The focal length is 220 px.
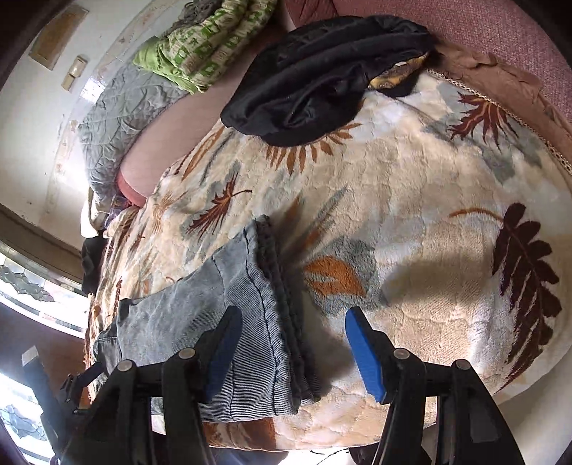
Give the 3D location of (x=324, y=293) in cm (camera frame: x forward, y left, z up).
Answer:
(15.6, -2.8, -4.4)

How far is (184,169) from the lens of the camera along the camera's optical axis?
524 millimetres

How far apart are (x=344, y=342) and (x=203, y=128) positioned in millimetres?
679

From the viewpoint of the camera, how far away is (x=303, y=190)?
0.22 meters

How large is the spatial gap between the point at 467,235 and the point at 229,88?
0.65 metres

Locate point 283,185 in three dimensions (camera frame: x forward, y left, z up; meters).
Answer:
(0.246, 0.003, 0.053)

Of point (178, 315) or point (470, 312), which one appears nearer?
point (470, 312)

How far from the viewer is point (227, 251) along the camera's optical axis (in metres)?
0.21

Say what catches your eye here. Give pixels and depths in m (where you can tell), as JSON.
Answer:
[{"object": "pants", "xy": [248, 322], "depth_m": 0.176}, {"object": "green patterned cloth", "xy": [208, 42]}]

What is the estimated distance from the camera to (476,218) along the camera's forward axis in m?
0.11

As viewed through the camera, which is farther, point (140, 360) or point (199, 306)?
point (140, 360)

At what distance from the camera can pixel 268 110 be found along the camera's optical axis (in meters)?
0.31

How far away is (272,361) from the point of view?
0.14 m

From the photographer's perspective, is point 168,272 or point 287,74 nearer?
point 287,74

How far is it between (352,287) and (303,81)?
0.30 metres

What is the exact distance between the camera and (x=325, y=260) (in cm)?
16.7

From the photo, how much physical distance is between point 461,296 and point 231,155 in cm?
38.2

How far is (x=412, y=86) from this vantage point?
0.20 meters
